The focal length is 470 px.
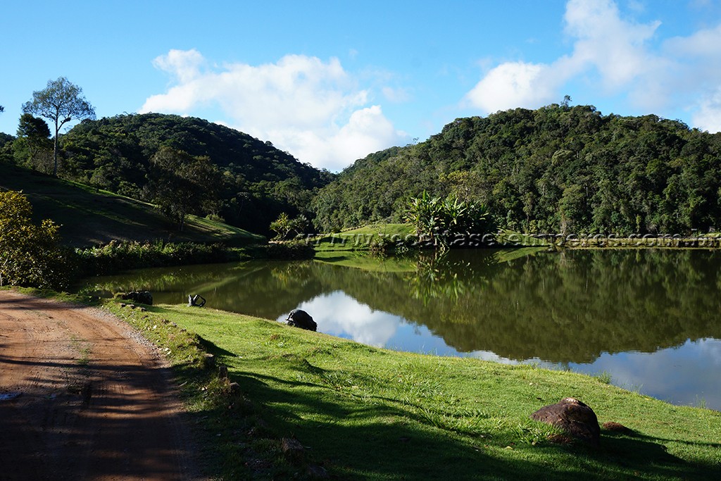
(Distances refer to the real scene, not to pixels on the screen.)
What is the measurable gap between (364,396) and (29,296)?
41.7 feet

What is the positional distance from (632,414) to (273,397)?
6091mm

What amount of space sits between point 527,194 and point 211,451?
219ft

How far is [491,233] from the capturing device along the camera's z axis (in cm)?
5322

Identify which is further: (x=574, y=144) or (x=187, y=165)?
(x=574, y=144)

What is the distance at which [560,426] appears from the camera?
583 centimetres

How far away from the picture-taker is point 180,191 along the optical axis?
44781 mm

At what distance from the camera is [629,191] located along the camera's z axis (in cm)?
5884

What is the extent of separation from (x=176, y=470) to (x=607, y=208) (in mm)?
64309

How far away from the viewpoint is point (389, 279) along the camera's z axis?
31.1 metres

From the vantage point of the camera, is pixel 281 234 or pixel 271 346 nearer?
pixel 271 346

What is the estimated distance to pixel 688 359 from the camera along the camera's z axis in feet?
41.4

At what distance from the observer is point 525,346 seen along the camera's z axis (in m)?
13.8

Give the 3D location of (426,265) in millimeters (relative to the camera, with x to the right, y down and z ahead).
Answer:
(5398, 2021, 38625)

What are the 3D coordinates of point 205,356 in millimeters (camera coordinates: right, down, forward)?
(-2559, 1924, 7801)

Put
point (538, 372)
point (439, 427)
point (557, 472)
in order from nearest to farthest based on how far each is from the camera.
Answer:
point (557, 472), point (439, 427), point (538, 372)

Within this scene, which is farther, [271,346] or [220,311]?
[220,311]

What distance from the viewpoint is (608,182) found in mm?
60938

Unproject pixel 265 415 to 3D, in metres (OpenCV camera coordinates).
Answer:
(-1.17, 2.17, 5.84)

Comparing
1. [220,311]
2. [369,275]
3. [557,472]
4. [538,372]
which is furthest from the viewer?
[369,275]

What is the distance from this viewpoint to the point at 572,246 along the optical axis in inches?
2125

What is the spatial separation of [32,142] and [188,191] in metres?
25.6

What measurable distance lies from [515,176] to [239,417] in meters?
71.4
